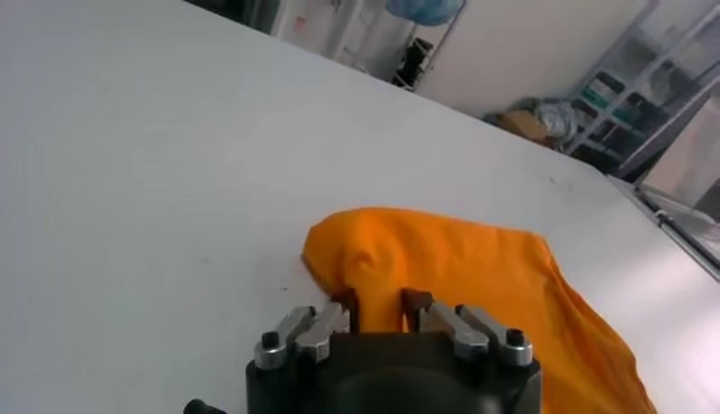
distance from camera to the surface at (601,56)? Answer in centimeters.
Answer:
239.8 centimeters.
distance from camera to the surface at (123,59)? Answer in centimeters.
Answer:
31.3 centimeters.
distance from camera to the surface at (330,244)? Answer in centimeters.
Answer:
26.2 centimeters.
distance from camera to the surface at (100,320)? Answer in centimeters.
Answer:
16.5 centimeters.
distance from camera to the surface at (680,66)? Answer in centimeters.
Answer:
235.5 centimeters.
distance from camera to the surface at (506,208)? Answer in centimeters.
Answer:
47.3 centimeters.
